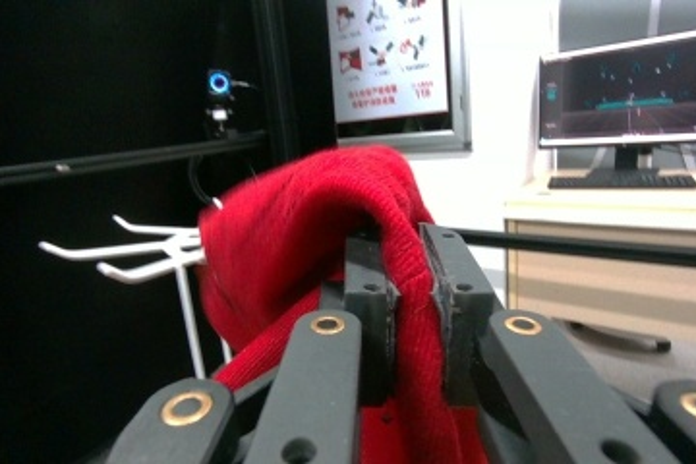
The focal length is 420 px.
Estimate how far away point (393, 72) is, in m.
1.507
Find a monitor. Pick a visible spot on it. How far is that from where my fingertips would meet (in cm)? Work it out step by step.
Where the fingertips would meet: pixel (396, 256), depth: about 11.2 cm
Monitor: pixel (640, 93), depth: about 145.7 cm
Forward = object depth - fingertip depth = 145.7 - 11.2 = 134.5 cm
Right of the fingertips: about 96.3 cm
Down from the fingertips: about -48.8 cm
Distance = sqrt(forward^2 + right^2 + down^2) = sqrt(134.5^2 + 96.3^2 + (-48.8)^2) = 172.5 cm
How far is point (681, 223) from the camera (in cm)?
111.9
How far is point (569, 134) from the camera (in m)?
1.621
